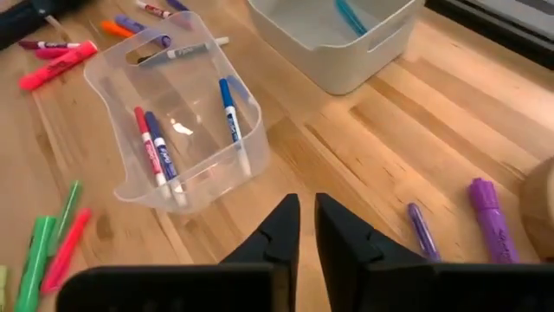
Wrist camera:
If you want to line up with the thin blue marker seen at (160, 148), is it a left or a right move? Left.
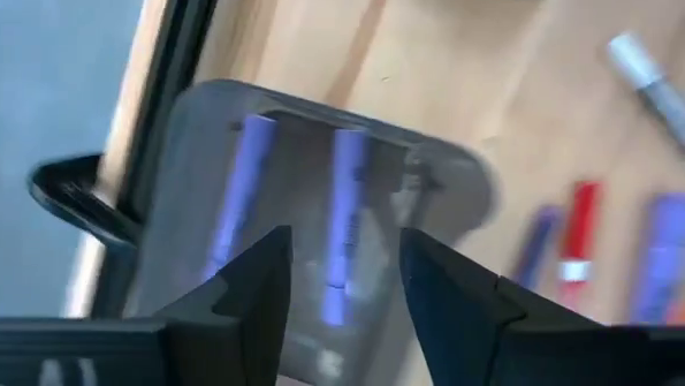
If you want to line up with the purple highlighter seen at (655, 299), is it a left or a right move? Right.
